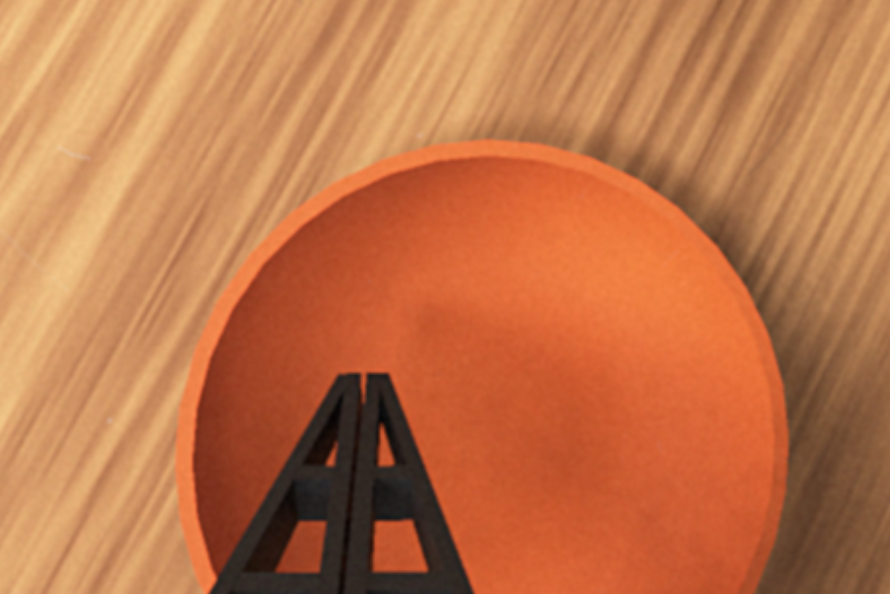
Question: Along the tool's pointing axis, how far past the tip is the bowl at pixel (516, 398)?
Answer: 27 millimetres

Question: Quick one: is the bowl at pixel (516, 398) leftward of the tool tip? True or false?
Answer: false

